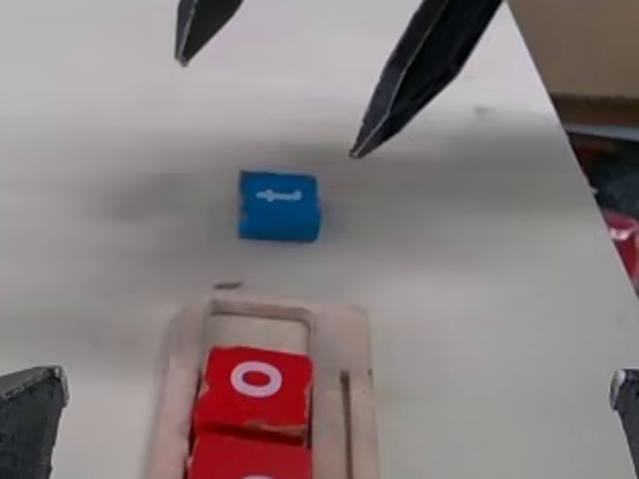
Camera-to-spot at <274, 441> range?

211mm

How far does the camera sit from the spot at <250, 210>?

295mm

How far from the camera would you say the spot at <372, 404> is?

232mm

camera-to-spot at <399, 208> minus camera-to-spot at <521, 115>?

-87mm

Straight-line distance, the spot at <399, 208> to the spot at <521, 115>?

121mm

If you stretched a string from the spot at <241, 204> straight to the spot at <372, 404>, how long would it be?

102mm

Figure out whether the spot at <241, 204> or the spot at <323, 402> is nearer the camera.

the spot at <323, 402>

